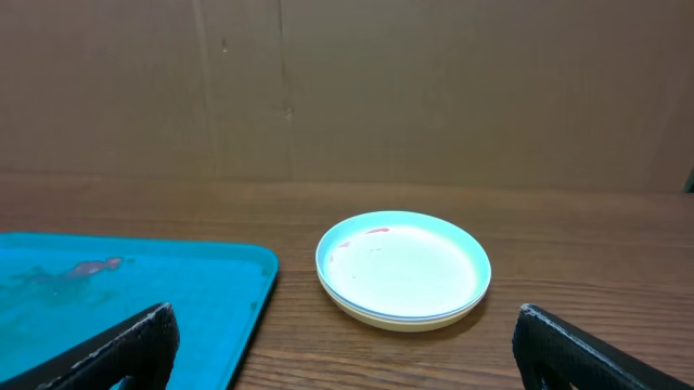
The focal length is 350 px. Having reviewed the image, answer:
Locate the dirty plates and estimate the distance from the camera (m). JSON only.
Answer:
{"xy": [403, 269], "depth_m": 0.394}

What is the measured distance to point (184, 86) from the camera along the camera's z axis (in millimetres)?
602

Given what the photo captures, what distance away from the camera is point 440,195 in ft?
1.895

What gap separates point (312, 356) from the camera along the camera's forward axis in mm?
300

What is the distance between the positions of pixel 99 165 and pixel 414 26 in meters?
0.643

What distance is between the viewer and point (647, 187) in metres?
0.573

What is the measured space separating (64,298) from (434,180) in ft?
1.747

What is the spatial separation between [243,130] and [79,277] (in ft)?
1.081

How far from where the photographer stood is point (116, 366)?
0.071 m

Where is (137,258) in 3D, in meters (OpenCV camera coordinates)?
(-0.255, 0.080, 0.432)

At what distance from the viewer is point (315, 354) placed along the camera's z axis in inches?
11.92

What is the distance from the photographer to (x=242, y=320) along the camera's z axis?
33.8 cm

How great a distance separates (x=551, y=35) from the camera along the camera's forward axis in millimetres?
499

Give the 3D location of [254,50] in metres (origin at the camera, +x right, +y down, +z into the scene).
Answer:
(-0.144, -0.230, 0.563)

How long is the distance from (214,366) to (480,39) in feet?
1.745

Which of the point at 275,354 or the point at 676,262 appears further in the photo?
the point at 676,262

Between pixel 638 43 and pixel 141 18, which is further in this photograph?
pixel 141 18

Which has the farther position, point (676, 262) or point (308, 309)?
point (676, 262)
